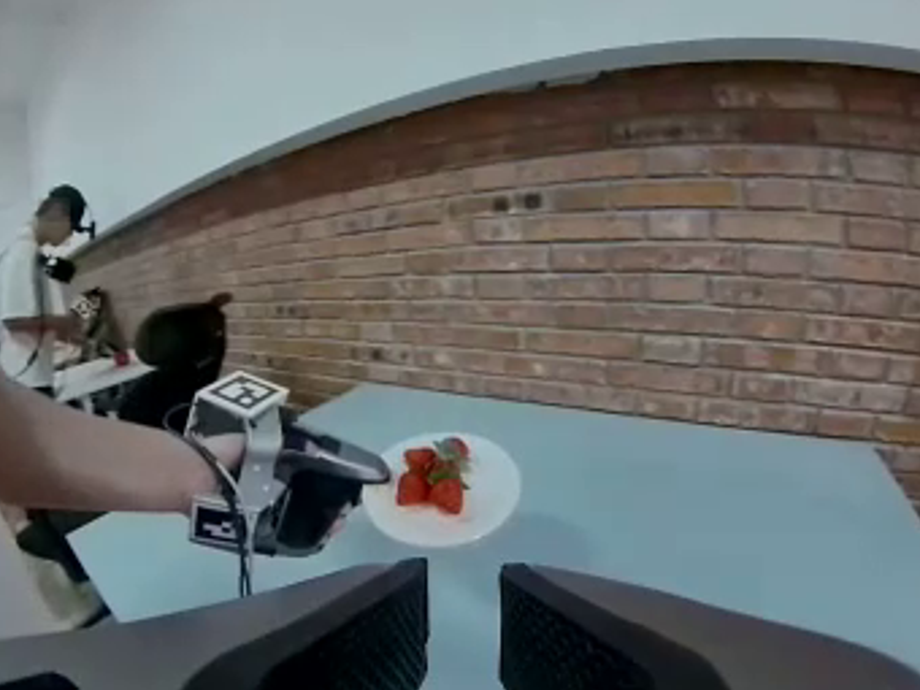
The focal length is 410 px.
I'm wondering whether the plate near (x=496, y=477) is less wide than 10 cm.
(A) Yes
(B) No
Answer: B
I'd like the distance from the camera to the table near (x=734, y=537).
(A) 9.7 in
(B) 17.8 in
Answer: B
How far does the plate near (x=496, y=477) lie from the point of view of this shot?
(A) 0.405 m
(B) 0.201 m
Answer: A
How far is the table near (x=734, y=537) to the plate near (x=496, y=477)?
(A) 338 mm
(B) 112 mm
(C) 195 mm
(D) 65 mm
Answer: A
